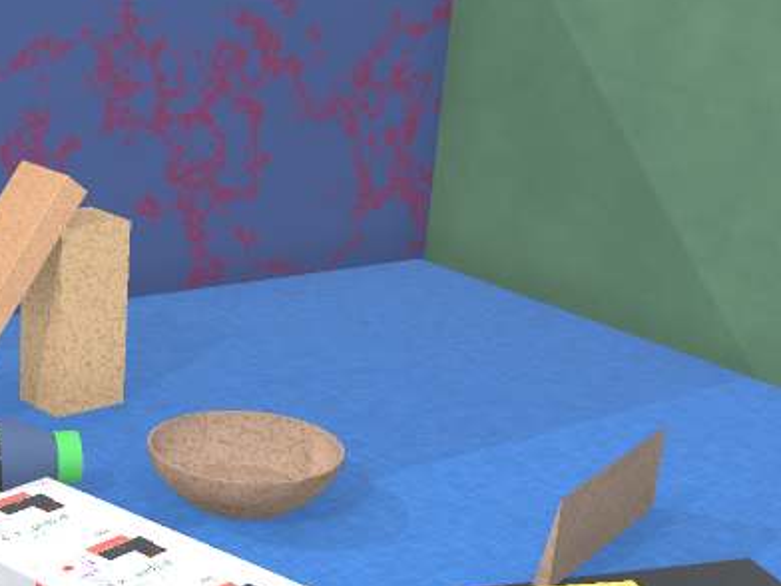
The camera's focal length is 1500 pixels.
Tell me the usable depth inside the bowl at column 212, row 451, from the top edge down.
28 millimeters.
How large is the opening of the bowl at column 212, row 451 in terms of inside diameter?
110 millimeters.
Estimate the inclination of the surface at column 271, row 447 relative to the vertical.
39°.
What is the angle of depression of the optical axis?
15°.
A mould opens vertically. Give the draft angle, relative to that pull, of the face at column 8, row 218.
37°.
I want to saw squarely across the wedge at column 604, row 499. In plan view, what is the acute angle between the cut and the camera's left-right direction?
30°.
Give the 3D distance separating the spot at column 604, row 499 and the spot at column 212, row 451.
242 millimeters.
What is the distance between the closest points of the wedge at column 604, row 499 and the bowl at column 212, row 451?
132 millimeters.
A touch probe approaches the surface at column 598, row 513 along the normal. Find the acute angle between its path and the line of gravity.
90°.
